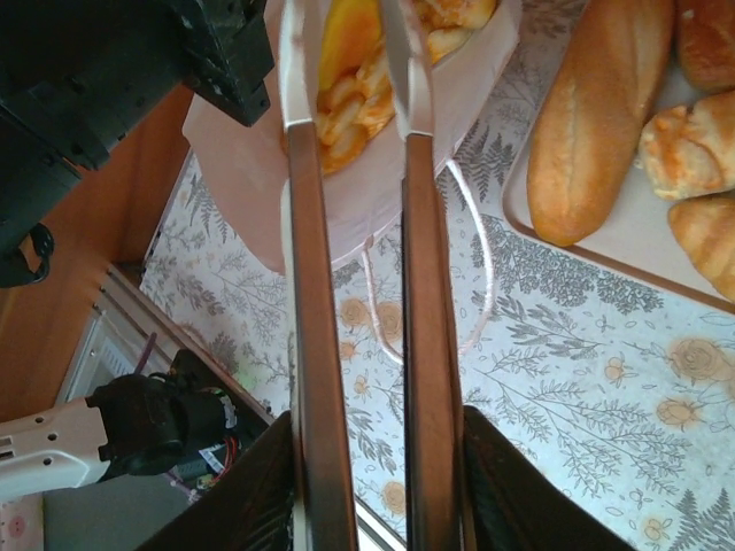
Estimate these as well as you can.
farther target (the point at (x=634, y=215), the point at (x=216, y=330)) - the point at (x=216, y=330)
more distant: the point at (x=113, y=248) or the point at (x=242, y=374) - the point at (x=113, y=248)
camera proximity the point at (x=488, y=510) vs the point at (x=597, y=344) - the point at (x=488, y=510)
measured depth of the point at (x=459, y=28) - 35.4 centimeters
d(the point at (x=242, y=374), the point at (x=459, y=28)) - 41.3 centimeters
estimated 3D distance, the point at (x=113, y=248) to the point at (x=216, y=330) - 25.7 centimeters
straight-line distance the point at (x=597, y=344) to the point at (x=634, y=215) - 9.9 centimeters
